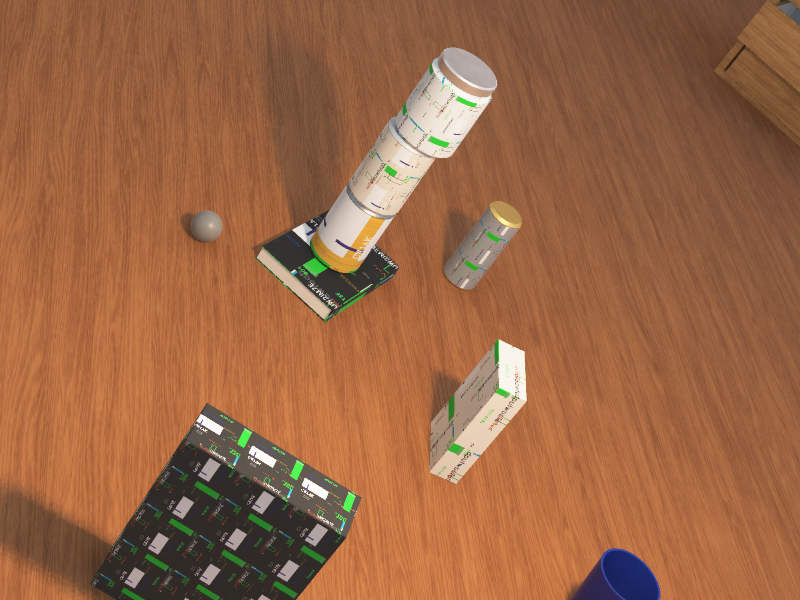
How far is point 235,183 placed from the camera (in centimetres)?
195.7

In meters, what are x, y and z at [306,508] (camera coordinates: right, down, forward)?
(-0.082, 0.182, 1.262)

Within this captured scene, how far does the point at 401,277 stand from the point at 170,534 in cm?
76.6

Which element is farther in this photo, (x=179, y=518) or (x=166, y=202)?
(x=166, y=202)

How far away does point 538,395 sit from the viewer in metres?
1.973

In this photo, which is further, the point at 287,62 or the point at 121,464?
the point at 287,62

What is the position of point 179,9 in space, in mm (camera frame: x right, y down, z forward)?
(-337, -444, 2206)

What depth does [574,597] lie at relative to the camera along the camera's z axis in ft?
5.438

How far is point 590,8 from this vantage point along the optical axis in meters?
3.106

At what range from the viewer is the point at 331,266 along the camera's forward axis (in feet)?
6.172

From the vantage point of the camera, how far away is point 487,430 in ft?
5.553

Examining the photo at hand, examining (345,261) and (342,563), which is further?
(345,261)

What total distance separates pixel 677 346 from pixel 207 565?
1141mm

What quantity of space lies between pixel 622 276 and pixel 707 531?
522mm

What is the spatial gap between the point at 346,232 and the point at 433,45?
82.6cm

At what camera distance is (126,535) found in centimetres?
132.1

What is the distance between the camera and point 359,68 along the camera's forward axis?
237.2cm

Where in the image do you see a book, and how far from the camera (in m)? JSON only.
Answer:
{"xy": [319, 279], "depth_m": 1.862}

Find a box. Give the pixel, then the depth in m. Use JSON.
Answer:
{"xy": [478, 411], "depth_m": 1.678}
